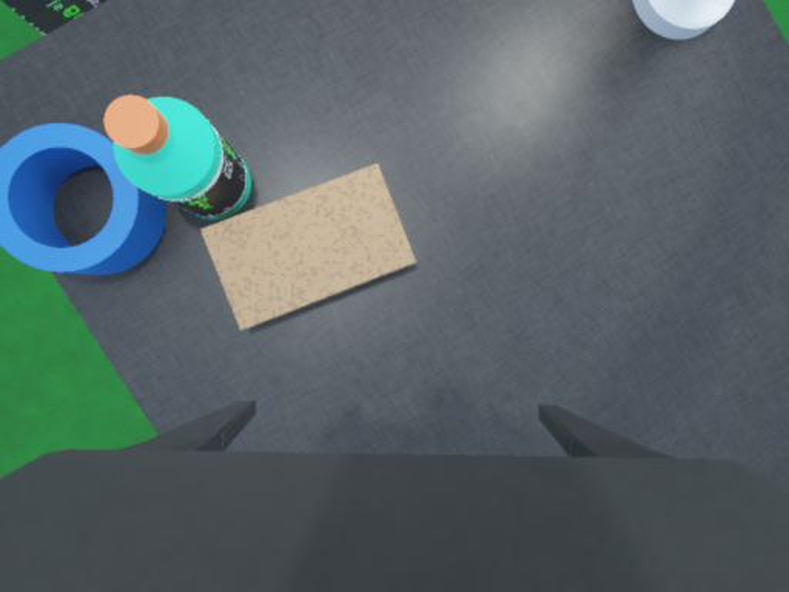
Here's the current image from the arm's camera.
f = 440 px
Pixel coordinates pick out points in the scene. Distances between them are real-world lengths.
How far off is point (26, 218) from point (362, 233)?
10.3 inches

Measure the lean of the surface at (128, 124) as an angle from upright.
90°

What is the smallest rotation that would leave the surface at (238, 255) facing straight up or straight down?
0°

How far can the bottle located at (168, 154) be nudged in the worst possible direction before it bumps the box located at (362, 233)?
0.3 inches

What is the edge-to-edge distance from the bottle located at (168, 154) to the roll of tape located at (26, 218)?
0.4 inches

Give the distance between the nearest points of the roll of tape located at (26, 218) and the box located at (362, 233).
1.6 inches

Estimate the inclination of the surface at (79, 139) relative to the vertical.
89°

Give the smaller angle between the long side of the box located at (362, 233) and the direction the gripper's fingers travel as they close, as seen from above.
22°

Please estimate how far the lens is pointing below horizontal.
86°

